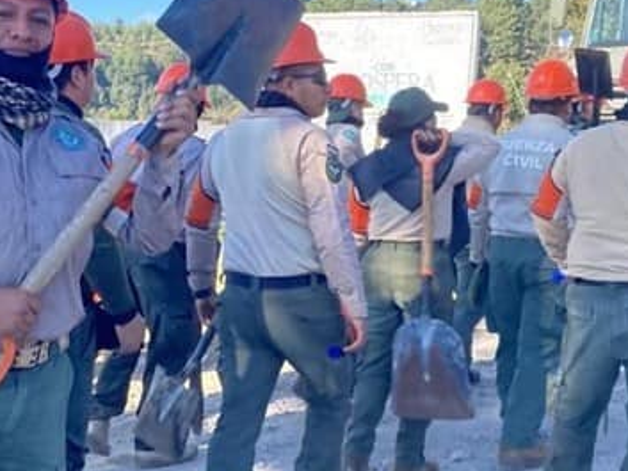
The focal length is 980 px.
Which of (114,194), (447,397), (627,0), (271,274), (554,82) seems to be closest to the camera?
(114,194)

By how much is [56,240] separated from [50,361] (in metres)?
0.35

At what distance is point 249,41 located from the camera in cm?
268

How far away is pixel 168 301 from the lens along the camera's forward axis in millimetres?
5034

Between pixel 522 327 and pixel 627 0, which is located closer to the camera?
pixel 522 327

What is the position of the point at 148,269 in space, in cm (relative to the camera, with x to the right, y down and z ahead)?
(-86, 18, 505)

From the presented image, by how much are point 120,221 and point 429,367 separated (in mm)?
1830

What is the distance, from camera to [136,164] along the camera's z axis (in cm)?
231

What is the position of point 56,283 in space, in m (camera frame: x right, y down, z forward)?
(-0.64, 0.12, 2.38)

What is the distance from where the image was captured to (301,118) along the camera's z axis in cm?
367

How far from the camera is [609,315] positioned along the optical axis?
3849mm

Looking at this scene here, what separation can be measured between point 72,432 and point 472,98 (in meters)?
3.45

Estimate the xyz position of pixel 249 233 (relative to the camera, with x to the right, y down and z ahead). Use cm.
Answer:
(-24, -1, 363)

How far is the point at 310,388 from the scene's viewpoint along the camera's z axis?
12.3ft

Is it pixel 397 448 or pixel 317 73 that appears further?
pixel 397 448

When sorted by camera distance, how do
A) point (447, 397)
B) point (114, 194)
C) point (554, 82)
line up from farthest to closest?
1. point (554, 82)
2. point (447, 397)
3. point (114, 194)

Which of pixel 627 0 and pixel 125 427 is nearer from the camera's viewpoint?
pixel 125 427

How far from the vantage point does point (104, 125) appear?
1245cm

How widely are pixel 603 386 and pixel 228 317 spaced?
58.4 inches

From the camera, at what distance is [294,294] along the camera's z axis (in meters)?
3.59

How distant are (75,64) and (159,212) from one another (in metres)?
1.00

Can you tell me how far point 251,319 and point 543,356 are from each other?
73.1 inches

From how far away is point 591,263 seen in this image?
3.91 meters
